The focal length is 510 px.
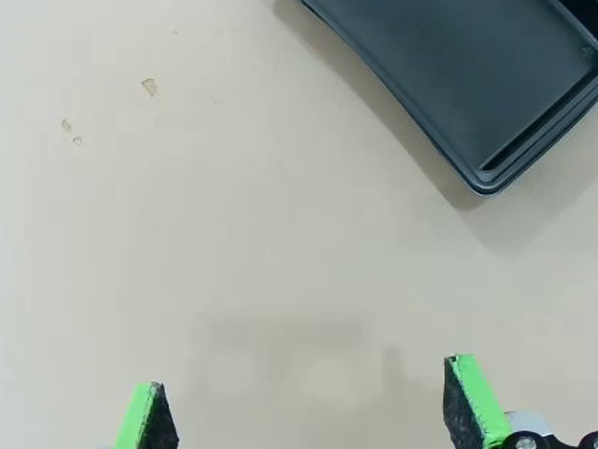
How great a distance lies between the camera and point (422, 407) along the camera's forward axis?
0.24m

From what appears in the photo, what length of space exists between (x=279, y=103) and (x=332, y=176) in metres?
0.05

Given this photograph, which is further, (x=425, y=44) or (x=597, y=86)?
(x=425, y=44)

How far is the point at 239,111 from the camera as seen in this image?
271 millimetres

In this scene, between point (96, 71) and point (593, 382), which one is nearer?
point (593, 382)

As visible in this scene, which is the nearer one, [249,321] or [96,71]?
[249,321]

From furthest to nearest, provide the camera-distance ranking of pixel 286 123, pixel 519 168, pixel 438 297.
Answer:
pixel 286 123 > pixel 438 297 > pixel 519 168

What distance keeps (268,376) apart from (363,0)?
21.1 centimetres

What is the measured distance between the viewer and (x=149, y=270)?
264mm

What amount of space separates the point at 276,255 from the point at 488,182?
0.360 ft

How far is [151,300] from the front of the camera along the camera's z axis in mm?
262

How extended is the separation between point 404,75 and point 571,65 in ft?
0.32

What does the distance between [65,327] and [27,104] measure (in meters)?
0.14

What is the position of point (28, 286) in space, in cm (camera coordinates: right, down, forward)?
(-16.1, 3.6, 27.3)

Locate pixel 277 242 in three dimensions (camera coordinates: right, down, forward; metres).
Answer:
(-0.011, 0.009, 0.257)

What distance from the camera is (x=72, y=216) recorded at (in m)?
0.28

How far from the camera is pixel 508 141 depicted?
0.25 metres

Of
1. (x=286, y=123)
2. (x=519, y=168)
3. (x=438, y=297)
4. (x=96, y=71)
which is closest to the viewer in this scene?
(x=519, y=168)

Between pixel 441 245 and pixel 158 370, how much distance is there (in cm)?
16.0

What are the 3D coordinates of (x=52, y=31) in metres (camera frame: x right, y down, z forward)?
(-0.167, -0.130, 0.299)

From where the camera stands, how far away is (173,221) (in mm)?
266

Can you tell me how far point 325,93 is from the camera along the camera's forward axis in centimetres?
26.6

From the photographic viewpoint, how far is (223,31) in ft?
0.92
